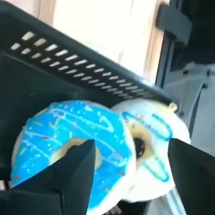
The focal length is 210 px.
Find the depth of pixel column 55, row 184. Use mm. 60
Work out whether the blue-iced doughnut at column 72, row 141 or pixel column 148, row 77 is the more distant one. pixel column 148, row 77
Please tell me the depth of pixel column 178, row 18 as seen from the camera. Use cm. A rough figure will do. 23
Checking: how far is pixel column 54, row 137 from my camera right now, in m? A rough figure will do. 0.14
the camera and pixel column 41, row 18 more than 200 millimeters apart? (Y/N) N
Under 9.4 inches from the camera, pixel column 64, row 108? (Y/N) Y
